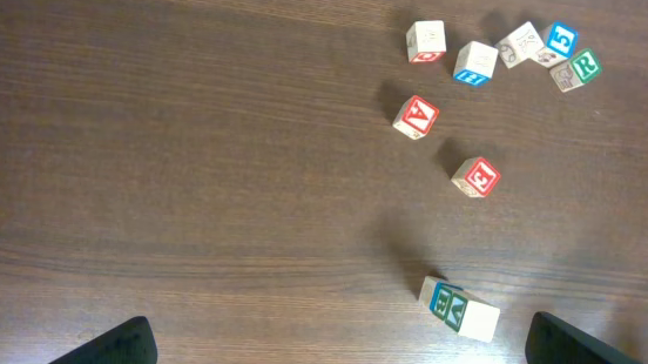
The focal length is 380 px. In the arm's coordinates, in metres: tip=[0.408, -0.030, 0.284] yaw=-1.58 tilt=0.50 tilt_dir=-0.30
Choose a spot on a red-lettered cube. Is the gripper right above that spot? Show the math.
Red-lettered cube: at (477, 176)
Going straight down, the gripper lands at: (299, 240)
Error right in the image ≈ 0.176 m
Error up in the image ≈ 0.066 m
Image right, in the arm's axes = (cos(yaw), sin(yaw)) = (cos(-1.58), sin(-1.58)) = (-0.009, -1.000)
Image up, in the arm's axes = (-sin(yaw), cos(yaw)) = (1.000, -0.009)
Move = error right · image right + error up · image up = 0.176 · (-0.009, -1.000) + 0.066 · (1.000, -0.009) = (0.064, -0.177) m
Goal = tip + move = (0.408, -0.030) + (0.064, -0.177) = (0.472, -0.207) m
Length of the move = √(0.064² + (-0.177)²) = 0.188 m
Lined up (within 0.02 m)? 0.188 ≥ 0.02, so no
